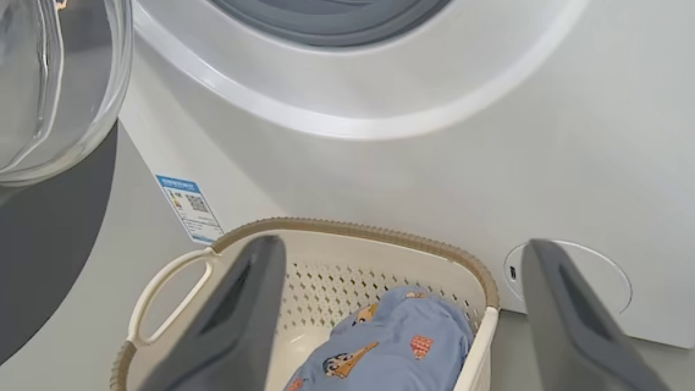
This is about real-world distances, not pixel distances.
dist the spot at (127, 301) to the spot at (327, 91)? approximately 410 mm
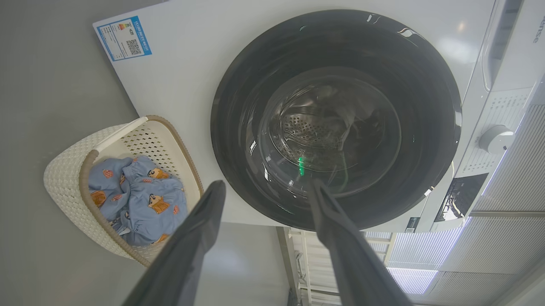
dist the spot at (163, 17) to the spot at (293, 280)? approximately 2134 mm
